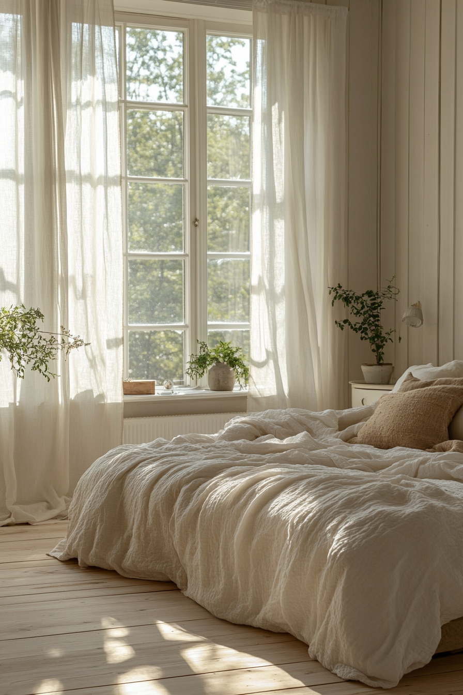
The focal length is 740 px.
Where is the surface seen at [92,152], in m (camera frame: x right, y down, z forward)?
(-0.80, -1.12, 4.27)

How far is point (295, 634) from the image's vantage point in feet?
7.18

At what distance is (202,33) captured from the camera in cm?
480

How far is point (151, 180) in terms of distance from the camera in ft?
15.6

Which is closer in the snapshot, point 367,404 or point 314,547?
point 314,547

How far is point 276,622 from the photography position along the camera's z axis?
222 cm

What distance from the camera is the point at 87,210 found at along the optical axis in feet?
14.0

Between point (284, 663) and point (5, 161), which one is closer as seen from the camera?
point (284, 663)

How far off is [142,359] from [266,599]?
2.69 metres

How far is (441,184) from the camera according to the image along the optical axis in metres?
4.41

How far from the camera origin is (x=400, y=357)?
4895mm

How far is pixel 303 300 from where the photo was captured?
4.67m

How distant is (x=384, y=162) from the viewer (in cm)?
500

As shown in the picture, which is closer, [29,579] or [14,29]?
[29,579]

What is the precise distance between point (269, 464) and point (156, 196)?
262 centimetres

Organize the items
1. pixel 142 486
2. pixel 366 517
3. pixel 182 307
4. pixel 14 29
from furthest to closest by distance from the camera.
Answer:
pixel 182 307, pixel 14 29, pixel 142 486, pixel 366 517

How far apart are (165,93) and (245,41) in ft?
2.24

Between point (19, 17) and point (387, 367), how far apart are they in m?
2.94

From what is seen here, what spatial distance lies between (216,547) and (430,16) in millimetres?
3594

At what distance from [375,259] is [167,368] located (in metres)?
1.61

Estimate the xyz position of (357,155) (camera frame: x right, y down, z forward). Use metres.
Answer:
(0.86, -1.30, 5.02)

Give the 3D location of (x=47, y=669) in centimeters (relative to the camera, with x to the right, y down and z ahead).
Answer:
(-51, 89, 204)

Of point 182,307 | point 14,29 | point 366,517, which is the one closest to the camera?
point 366,517
